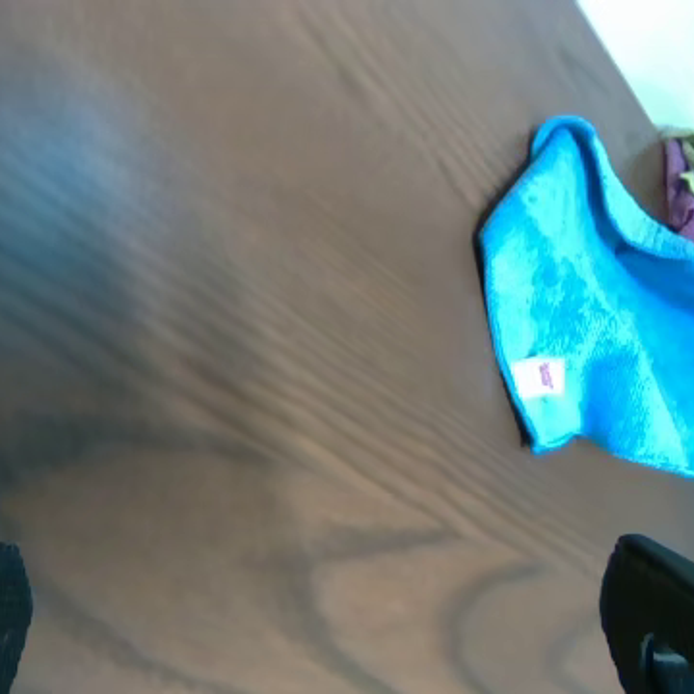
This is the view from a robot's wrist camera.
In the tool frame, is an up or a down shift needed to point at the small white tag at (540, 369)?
Shift down.
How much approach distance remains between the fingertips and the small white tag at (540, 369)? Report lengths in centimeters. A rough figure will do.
About 25 centimeters, forward only.
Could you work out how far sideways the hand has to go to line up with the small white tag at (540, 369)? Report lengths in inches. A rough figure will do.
About 5 inches right, I think.
